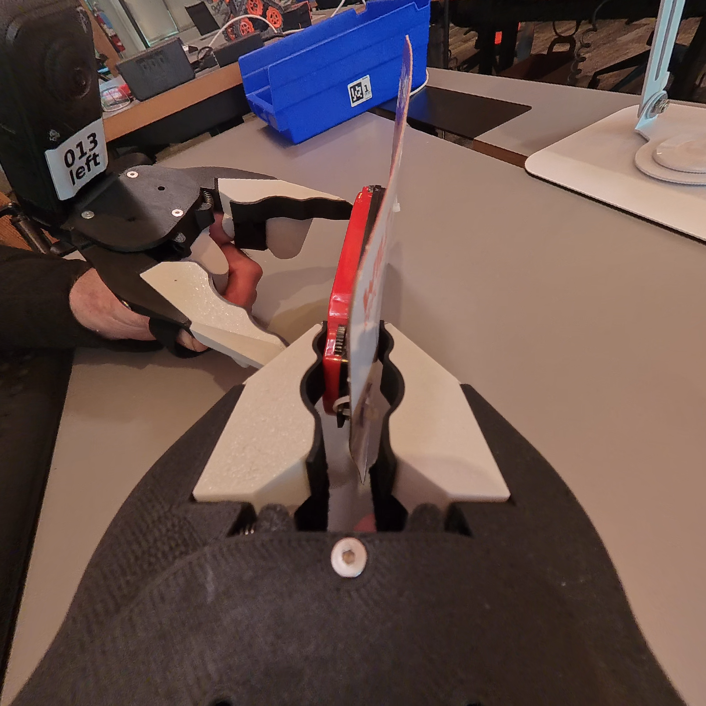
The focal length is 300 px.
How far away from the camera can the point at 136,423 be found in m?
0.235

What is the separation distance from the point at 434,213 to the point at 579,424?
0.233m

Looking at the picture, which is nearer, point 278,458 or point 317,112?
point 278,458

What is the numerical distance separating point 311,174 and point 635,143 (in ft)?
1.195

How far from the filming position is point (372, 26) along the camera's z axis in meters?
0.441

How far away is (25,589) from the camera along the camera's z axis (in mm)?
180

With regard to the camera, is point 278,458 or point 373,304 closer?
point 278,458

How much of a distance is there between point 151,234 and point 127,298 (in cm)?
4.0

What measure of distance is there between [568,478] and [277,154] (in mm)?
590

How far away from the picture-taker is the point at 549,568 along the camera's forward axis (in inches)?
2.04

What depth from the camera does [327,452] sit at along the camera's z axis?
18.4 cm

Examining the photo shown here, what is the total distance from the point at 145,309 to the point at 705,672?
0.264 m

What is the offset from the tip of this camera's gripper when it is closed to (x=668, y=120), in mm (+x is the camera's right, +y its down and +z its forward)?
(302, -208, 132)

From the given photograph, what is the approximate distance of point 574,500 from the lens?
0.205ft

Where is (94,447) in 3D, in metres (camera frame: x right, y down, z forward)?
(-0.201, 0.074, 0.230)

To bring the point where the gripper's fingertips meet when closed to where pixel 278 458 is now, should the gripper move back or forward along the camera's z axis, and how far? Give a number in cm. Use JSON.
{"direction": "back", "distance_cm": 8.2}

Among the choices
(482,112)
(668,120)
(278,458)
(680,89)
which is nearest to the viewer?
(278,458)

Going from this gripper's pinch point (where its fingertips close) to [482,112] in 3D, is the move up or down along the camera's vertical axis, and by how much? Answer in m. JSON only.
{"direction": "up", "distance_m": 0.317}

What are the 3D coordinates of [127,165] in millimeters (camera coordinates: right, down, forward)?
(-426, -353, 558)

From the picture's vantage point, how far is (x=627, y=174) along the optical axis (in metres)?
0.258

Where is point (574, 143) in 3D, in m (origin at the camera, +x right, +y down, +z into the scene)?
(0.228, -0.215, 0.305)

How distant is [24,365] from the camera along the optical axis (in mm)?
282

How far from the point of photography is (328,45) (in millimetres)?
434

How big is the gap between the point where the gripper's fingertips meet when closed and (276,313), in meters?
0.140

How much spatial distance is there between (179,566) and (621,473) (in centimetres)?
18.5

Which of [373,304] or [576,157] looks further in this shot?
[576,157]

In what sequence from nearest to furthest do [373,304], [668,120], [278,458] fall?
[278,458] < [373,304] < [668,120]
